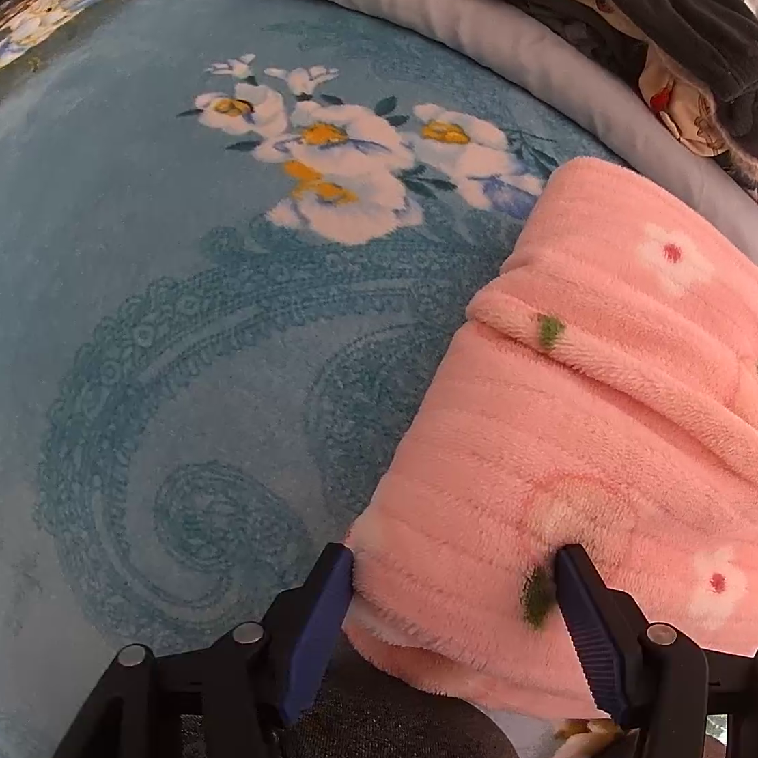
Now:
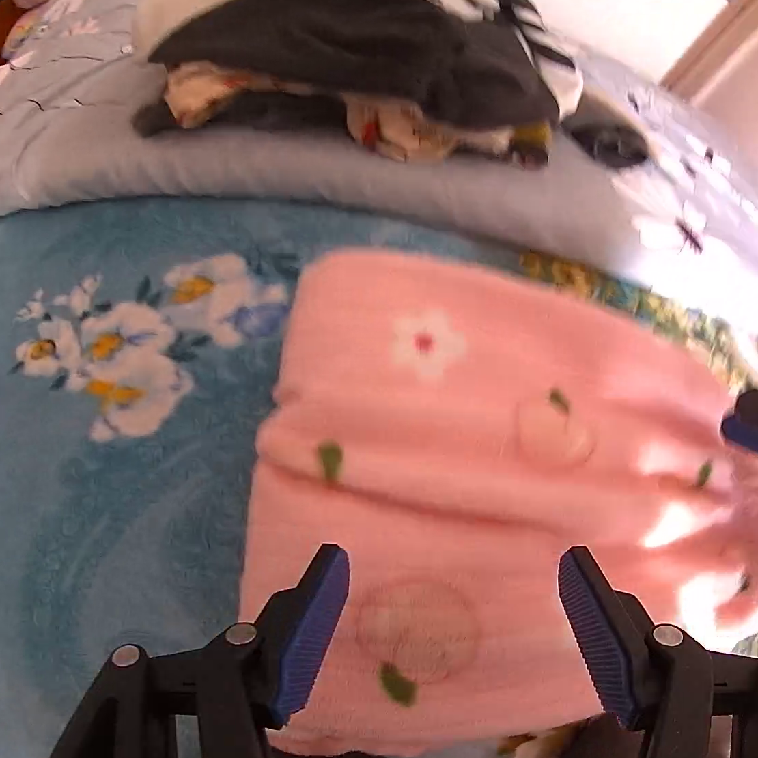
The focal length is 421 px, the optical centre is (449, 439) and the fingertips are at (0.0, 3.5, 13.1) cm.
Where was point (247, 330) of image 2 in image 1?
[496, 201]
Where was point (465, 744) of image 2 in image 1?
[535, 719]
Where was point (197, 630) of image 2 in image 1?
[318, 495]
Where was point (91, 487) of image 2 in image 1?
[243, 269]
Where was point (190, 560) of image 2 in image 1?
[348, 409]
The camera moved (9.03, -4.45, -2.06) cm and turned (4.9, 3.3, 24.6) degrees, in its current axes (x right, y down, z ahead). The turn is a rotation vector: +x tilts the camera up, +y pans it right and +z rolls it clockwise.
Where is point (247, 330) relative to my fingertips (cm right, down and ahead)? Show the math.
In image 1: (496, 201)
Lens distortion: too large to triangulate
Depth by eye ≈ 24.4 cm
Right of the camera ≈ -13.1 cm
Down from the camera ≈ -7.0 cm
Offset = (right, down, depth) - fingertips = (-13.1, -7.0, 24.4) - (0.0, 3.5, 13.1) = (-13.1, -10.5, 11.3) cm
Between the fingers? no
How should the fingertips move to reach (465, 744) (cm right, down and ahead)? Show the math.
In image 1: (535, 719)
Lens distortion: too large to triangulate
Depth by eye ≈ 20.3 cm
Right of the camera ≈ 1.0 cm
Down from the camera ≈ 18.2 cm
Offset = (right, down, depth) - fingertips = (1.0, 18.2, 20.3) - (0.0, 3.5, 13.1) = (1.0, 14.7, 7.2) cm
Between the fingers? no
